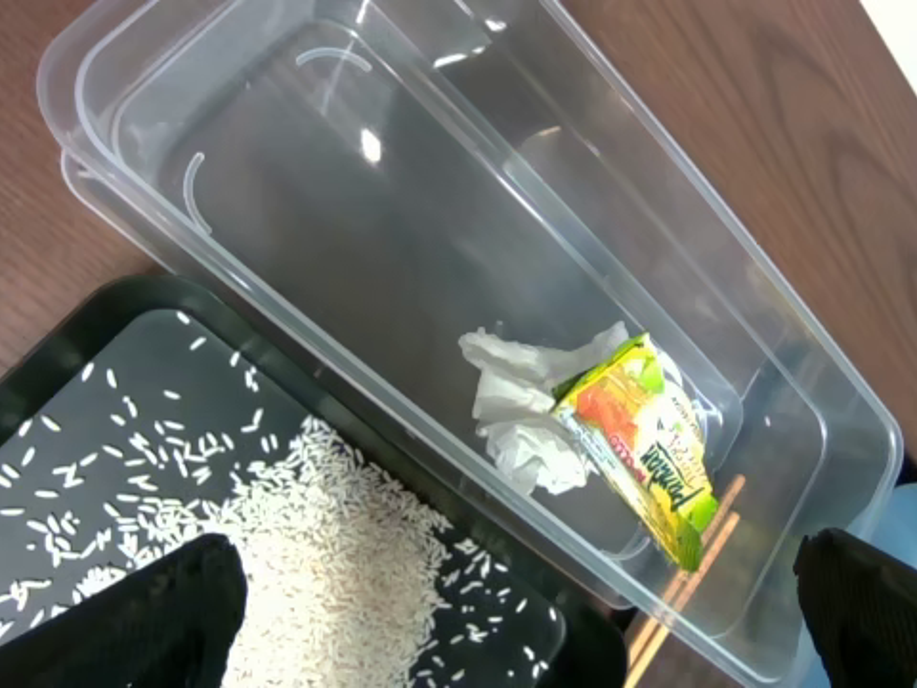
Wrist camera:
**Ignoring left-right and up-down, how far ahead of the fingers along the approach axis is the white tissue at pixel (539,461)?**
14.5 centimetres

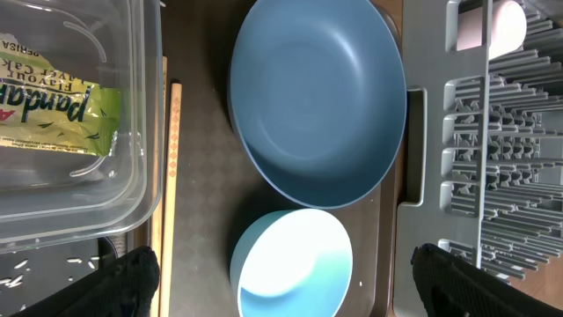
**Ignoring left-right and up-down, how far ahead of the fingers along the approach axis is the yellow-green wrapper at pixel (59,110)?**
8.7 centimetres

